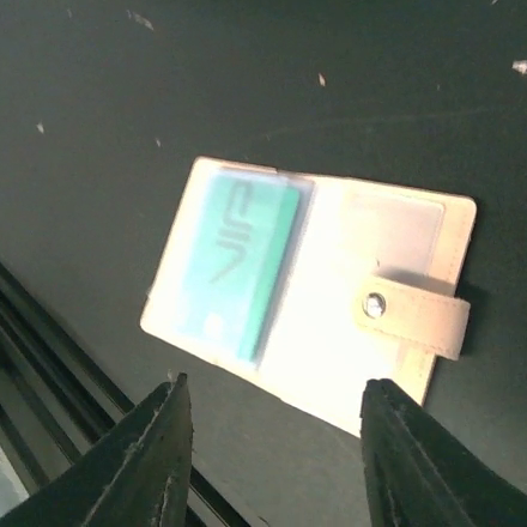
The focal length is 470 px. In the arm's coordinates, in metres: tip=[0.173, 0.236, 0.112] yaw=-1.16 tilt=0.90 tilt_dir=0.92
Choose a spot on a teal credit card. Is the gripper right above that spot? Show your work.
Teal credit card: at (248, 212)
Going straight down, the gripper lands at: (420, 394)
Offset right in the image ≈ -0.077 m
Offset up in the image ≈ 0.088 m
Image right, in the arm's axes = (cos(yaw), sin(yaw)) = (cos(-1.16), sin(-1.16)) = (0.399, -0.917)
Image up, in the arm's axes = (-sin(yaw), cos(yaw)) = (0.917, 0.399)
Move = offset right · image right + offset up · image up = -0.077 · (0.399, -0.917) + 0.088 · (0.917, 0.399) = (0.050, 0.106) m
New position = tip + move = (0.173, 0.236) + (0.050, 0.106) = (0.223, 0.342) m
Distance to move = √(0.050² + 0.106²) = 0.117 m
Lined up (within 0.02 m)? 0.117 ≥ 0.02, so no
